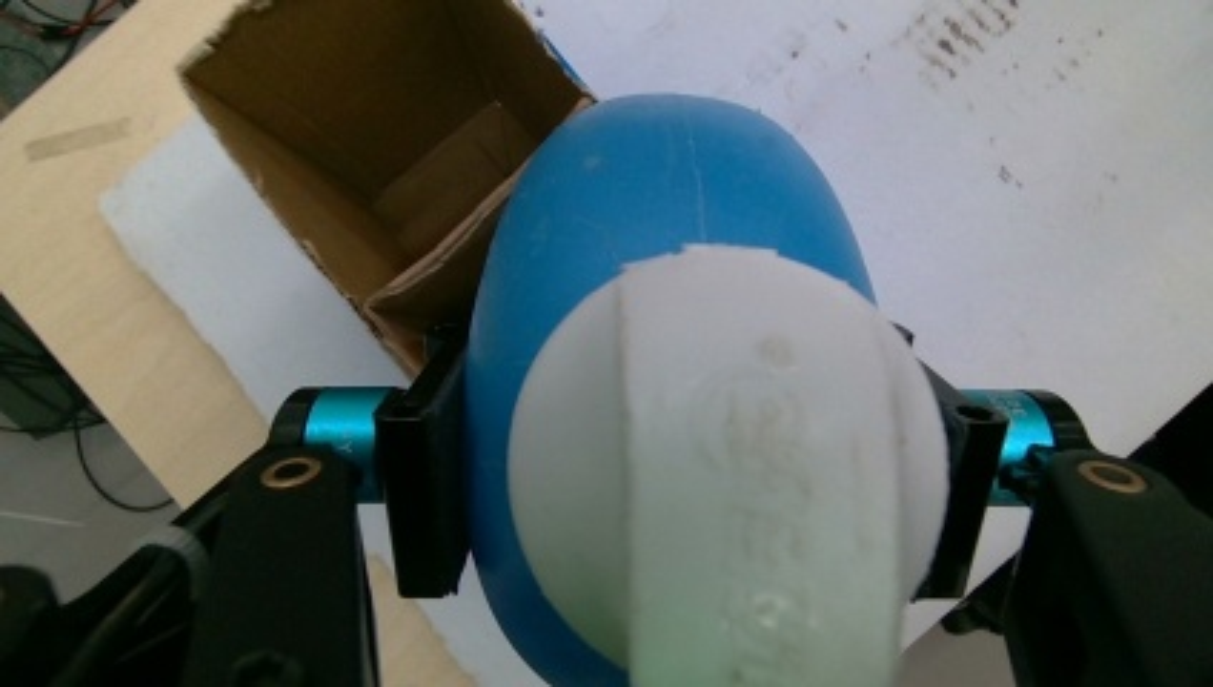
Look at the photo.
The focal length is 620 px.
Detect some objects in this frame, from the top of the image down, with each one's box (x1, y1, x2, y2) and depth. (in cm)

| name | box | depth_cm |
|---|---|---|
| brown cardboard box | [183, 0, 589, 372] | 30.5 |
| white board | [103, 0, 1213, 455] | 34.8 |
| black cable | [0, 349, 63, 378] | 100.0 |

